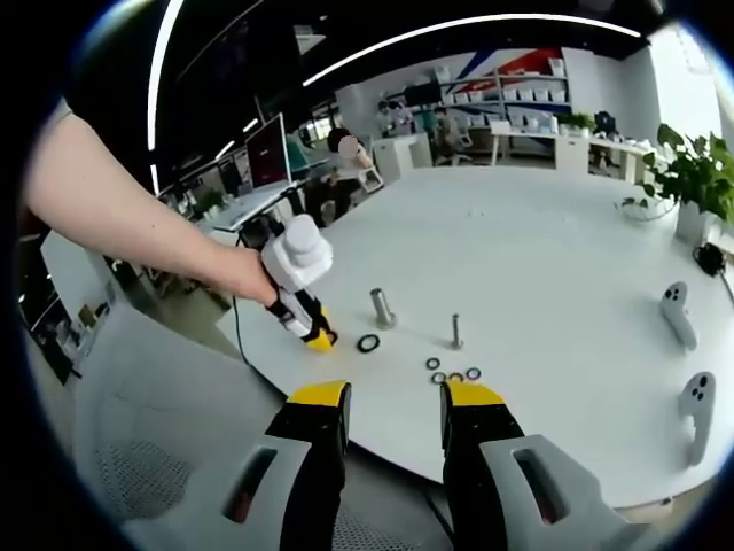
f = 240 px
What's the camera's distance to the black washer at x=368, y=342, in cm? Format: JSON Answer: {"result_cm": 35.5}
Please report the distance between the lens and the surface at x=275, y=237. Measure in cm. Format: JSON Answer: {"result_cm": 26.4}
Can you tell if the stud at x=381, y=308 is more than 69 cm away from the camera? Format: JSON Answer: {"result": false}
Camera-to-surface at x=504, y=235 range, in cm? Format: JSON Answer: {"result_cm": 49.7}
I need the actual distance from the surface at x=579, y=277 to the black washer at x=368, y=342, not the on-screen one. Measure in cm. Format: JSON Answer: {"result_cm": 38.5}
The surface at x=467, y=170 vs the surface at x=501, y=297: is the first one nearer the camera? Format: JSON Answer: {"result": false}
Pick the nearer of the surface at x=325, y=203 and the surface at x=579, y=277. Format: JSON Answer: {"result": "surface at x=579, y=277"}
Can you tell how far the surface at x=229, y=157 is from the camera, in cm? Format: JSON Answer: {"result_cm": 385.0}
